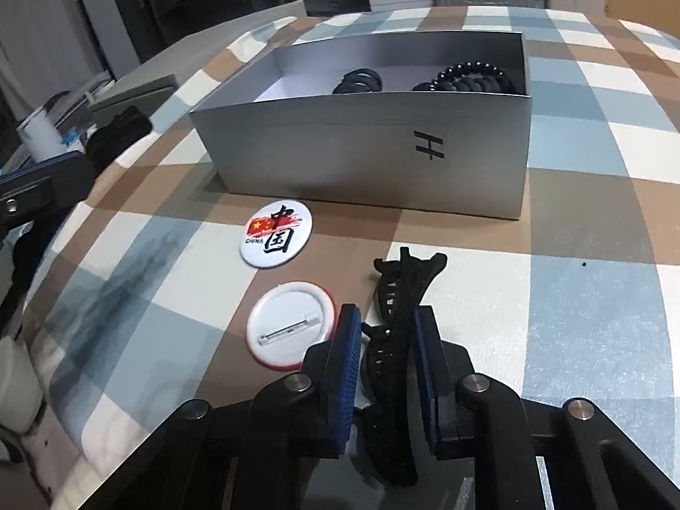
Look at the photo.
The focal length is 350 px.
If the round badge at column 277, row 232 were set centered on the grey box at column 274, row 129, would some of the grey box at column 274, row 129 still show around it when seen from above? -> Yes
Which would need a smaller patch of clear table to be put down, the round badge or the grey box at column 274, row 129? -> The round badge
